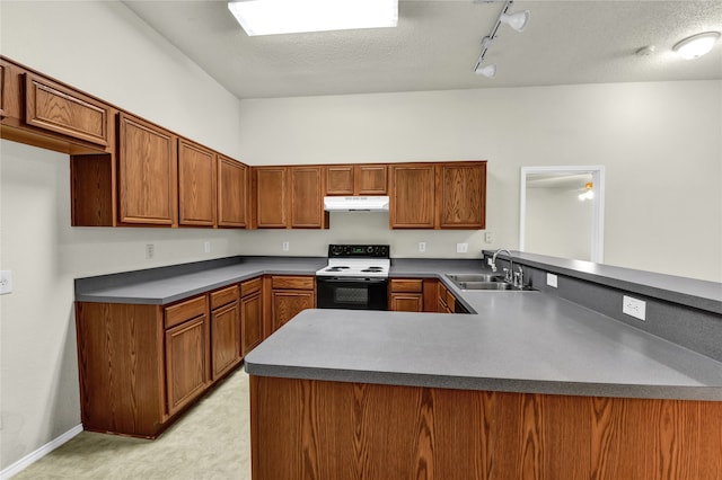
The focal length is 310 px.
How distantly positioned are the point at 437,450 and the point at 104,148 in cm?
233

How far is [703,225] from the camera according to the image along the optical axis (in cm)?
339

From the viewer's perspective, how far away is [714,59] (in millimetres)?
2973

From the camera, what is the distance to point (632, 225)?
11.4ft

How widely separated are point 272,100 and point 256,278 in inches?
89.0

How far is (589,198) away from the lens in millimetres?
7227

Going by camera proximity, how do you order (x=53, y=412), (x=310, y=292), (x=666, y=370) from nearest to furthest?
(x=666, y=370)
(x=53, y=412)
(x=310, y=292)

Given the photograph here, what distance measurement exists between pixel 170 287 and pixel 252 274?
89 cm

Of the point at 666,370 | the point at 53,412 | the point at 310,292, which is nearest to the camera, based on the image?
the point at 666,370

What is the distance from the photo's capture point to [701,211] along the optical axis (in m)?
3.40

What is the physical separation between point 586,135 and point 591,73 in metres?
0.64

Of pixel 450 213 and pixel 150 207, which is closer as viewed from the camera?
pixel 150 207

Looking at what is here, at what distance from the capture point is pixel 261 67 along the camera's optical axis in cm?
311

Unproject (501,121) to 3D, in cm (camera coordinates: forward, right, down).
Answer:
(361, 164, -139)

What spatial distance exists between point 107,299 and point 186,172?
44.5 inches

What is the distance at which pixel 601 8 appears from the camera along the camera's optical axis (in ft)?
7.48

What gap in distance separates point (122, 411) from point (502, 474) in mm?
2278

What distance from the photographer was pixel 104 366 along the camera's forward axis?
2012 millimetres

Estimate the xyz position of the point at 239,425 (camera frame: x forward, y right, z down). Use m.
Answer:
(2.13, -0.84, 1.28)

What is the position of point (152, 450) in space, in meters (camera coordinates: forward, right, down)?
(1.89, -1.28, 1.29)

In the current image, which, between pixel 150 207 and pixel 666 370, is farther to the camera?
pixel 150 207

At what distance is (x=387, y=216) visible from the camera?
12.3 feet

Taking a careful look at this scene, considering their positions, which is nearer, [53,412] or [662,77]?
[53,412]
